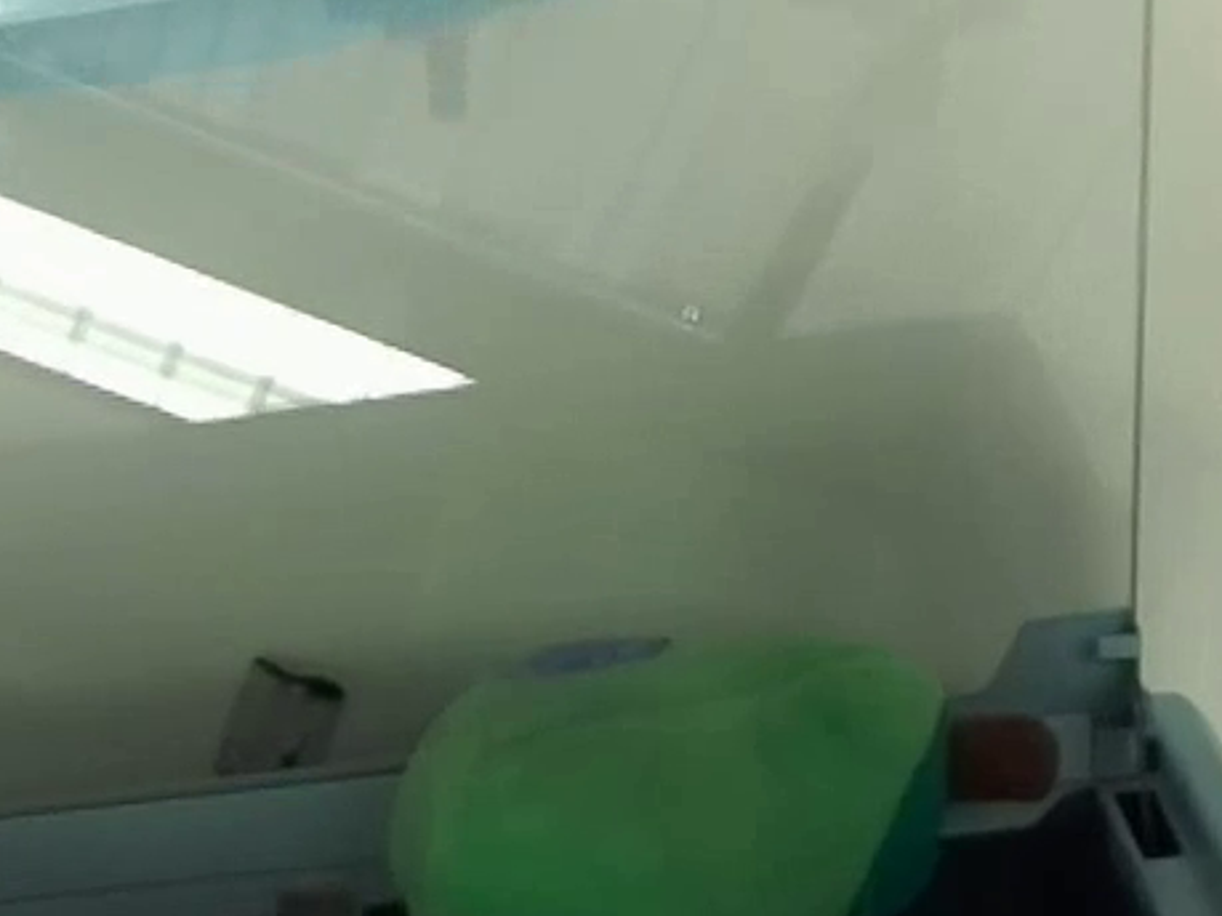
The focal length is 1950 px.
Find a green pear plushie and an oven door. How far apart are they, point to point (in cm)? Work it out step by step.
Green pear plushie: at (650, 874), depth ≈ 25.6 cm
Oven door: at (62, 592), depth ≈ 34.4 cm
Difference in the image plane ≈ 10.5 cm
Depth difference = 34.4 - 25.6 = 8.8 cm
Total distance = sqrt(difference in the image plane^2 + depth difference^2) = sqrt(10.5^2 + 8.8^2) = 13.7 cm
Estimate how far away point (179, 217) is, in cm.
30.7
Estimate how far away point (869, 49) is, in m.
0.29
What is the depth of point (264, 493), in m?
0.33
